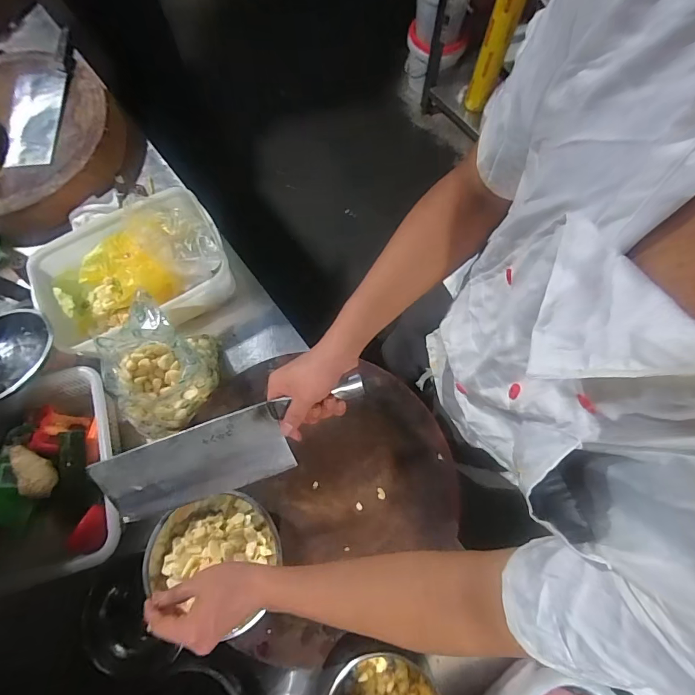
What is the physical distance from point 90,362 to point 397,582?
2.149 feet

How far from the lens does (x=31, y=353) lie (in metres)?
0.695

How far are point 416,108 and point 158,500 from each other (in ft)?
6.595

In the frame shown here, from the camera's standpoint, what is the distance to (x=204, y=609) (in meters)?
0.427

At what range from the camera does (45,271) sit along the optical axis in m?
0.741

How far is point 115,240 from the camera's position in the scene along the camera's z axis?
724 millimetres

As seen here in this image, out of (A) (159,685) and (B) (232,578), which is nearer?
(B) (232,578)

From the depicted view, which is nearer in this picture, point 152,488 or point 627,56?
point 627,56

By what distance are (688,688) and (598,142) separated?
11.39 inches

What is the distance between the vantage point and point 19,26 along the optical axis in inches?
44.33

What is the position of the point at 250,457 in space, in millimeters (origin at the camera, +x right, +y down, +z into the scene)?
(-121, 138, 497)

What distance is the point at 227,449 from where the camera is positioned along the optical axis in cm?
48.8

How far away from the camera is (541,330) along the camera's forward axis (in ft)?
0.729

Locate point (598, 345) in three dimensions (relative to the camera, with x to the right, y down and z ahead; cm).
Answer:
(12.9, -0.1, 20.3)

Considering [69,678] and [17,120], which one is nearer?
[69,678]

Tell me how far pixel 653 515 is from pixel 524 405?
4.40 inches

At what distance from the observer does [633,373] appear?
0.177 metres

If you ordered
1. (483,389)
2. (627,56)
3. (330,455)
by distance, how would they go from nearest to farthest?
(627,56)
(483,389)
(330,455)

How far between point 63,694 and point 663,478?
870mm

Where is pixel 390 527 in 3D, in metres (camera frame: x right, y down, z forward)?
(0.061, 0.260, 0.573)

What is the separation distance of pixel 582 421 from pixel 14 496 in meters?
0.740

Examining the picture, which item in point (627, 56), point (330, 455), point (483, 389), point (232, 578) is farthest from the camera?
point (330, 455)

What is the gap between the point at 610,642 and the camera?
0.241 meters
